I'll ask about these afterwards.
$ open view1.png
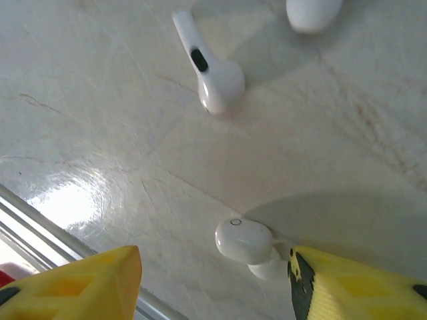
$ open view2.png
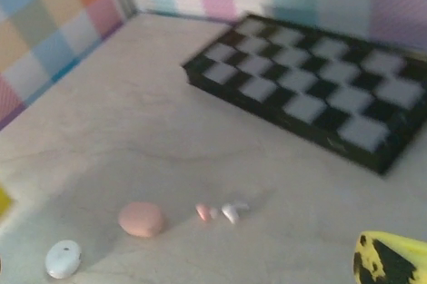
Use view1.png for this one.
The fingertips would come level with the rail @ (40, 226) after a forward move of 9.0 cm.
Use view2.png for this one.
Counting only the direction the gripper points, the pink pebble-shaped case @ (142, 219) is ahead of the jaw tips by 28.0 cm.
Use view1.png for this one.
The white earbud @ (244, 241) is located 1.3 cm from the end effector's fingertips.
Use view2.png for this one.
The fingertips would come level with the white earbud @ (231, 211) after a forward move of 27.0 cm.
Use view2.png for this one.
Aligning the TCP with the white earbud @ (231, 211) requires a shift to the right.
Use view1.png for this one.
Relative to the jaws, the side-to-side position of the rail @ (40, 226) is 13.4 cm left.
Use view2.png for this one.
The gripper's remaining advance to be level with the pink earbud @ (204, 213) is 28.0 cm.
